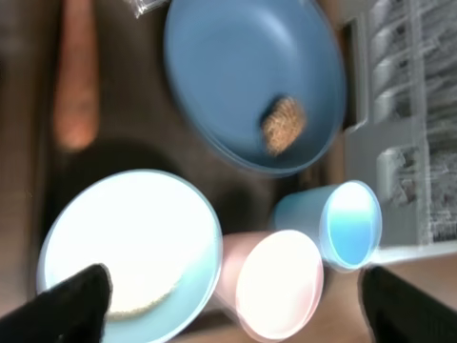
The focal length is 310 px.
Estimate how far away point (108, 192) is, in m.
0.207
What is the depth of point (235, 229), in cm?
30.7
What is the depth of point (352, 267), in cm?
27.1
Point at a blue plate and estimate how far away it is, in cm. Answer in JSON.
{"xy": [251, 52], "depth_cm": 33.5}
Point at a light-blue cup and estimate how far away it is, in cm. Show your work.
Pixel: (322, 206)
Edges: (298, 192), (377, 244)
Size in pixels = √((377 − 298)² + (244 − 192)²) = 95 px
True size ≈ 8.8 cm
Depth = focal length × true size / size in pixels = 310 × 8.8 / 95 = 28.7 cm
